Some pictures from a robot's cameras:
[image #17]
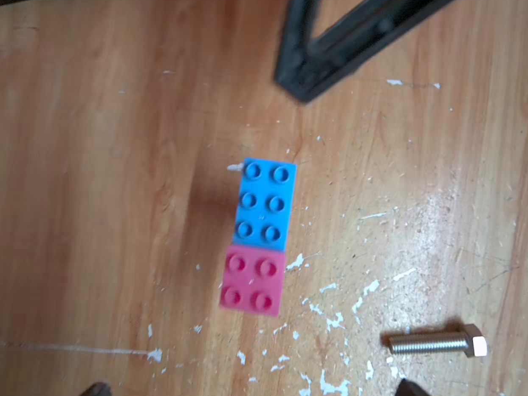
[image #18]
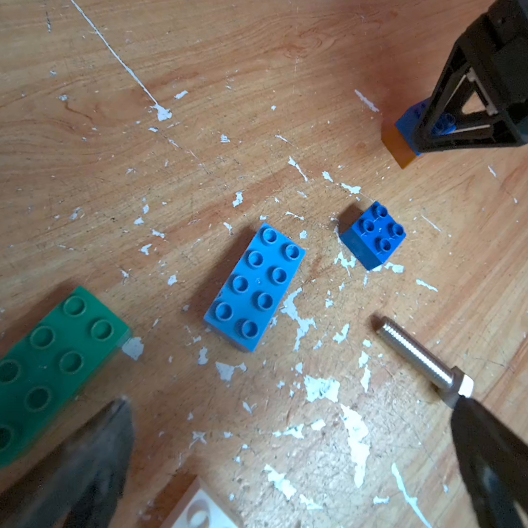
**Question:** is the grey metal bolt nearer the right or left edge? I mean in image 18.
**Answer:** Right.

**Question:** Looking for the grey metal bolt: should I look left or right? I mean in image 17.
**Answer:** Right.

